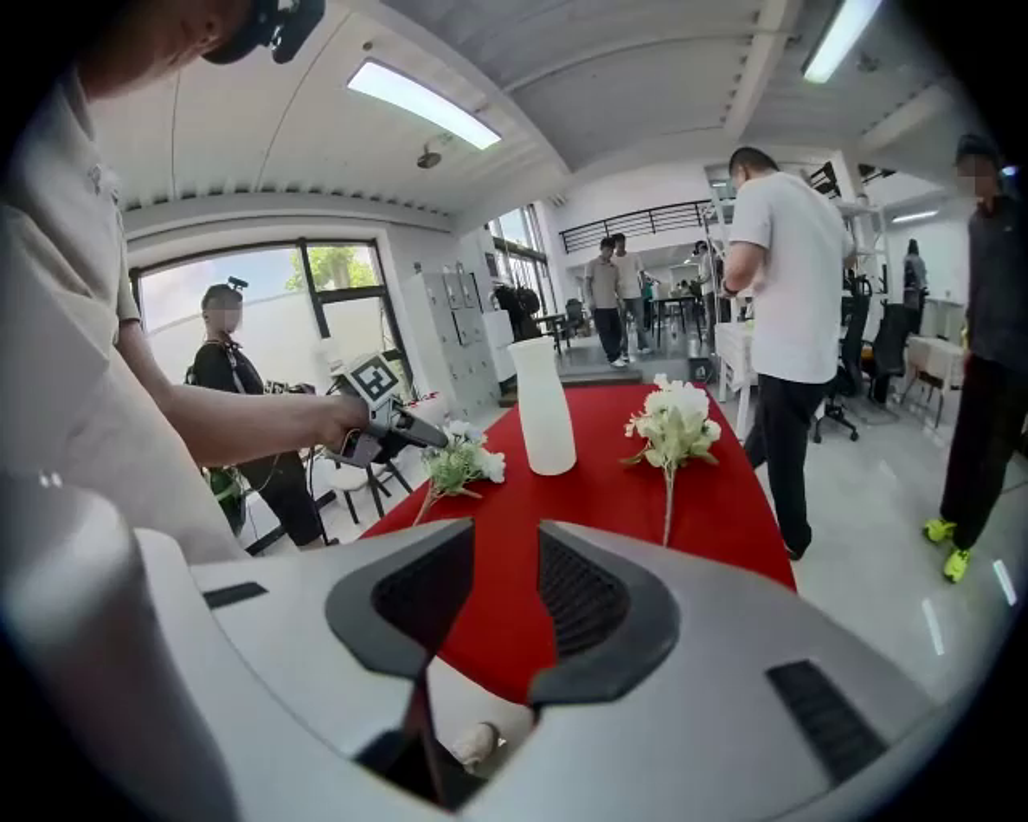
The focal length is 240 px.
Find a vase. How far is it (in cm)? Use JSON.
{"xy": [543, 403], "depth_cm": 39.3}
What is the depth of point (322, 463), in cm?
186.3
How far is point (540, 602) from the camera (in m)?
0.218
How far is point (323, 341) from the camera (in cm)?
171.0
